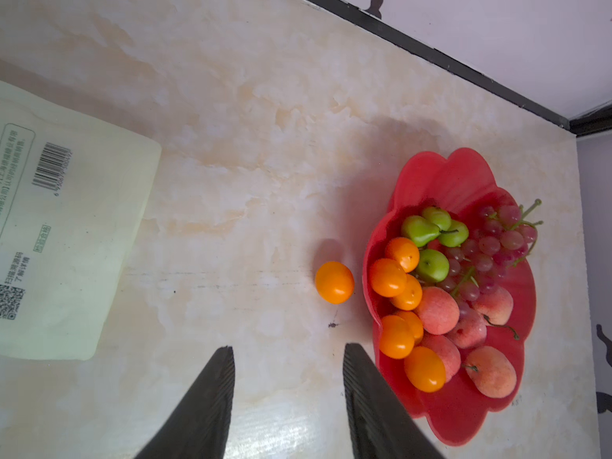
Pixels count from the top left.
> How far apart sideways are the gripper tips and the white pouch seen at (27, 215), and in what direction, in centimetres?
Left 14 centimetres
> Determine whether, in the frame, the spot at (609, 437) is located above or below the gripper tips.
Below
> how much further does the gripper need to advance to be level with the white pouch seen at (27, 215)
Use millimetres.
70 millimetres
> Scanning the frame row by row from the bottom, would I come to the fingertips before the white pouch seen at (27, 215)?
Yes
